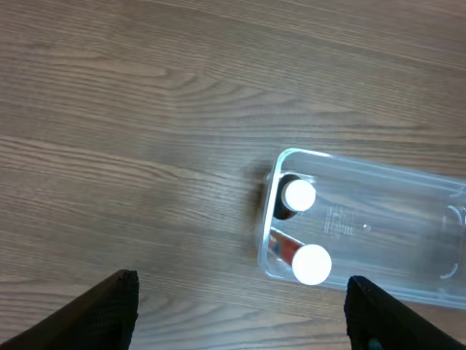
**Straight-line distance, the white cap located at (312, 262) to the container located at (441, 236)? (Unit: cm)**
27.7

